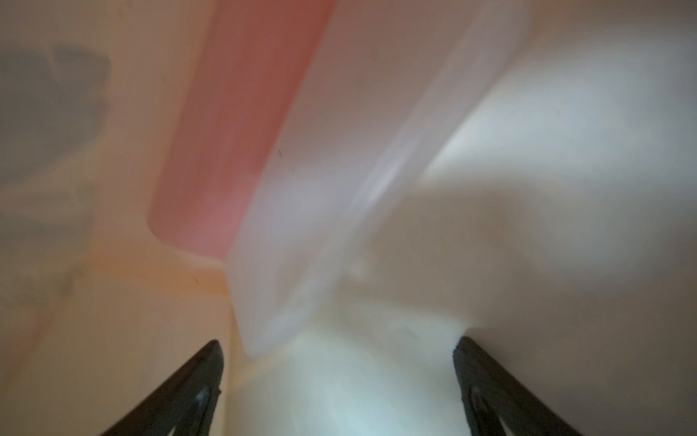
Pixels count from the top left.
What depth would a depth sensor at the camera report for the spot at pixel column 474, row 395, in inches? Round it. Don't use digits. three inches
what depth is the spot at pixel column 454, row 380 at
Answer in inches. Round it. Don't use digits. four inches
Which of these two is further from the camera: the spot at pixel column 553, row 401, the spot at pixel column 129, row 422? the spot at pixel column 553, row 401
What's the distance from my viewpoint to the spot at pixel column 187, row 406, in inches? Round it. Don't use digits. three inches
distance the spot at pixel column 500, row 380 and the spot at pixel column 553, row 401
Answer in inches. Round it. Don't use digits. one inch
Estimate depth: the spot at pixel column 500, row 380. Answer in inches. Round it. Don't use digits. three inches
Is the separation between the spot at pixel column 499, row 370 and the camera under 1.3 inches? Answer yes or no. no
